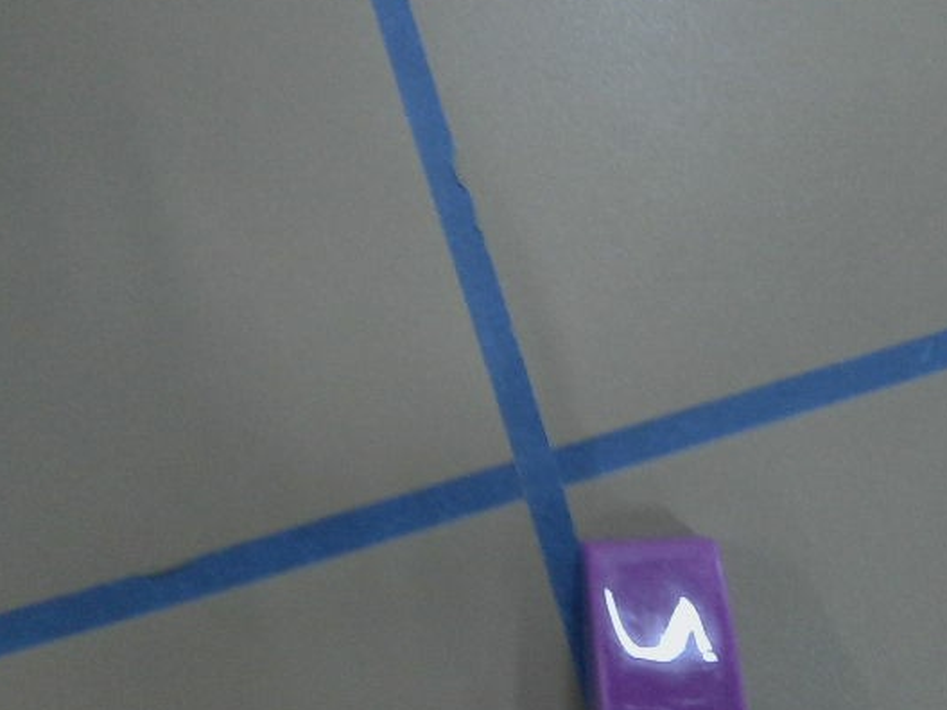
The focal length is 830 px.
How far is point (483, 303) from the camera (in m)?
0.22
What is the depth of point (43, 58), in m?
0.23
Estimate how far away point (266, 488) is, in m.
0.21
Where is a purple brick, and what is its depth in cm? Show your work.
Position in the image: (660, 635)
Opposite edges: (591, 650), (734, 639)
Apparent size = sqrt((734 - 591)^2 + (650 - 639)^2) = 143 px
Physical size: about 3.1 cm
Distance = focal length * physical size / apparent size = 830 * 3.1 / 143 = 18.0 cm
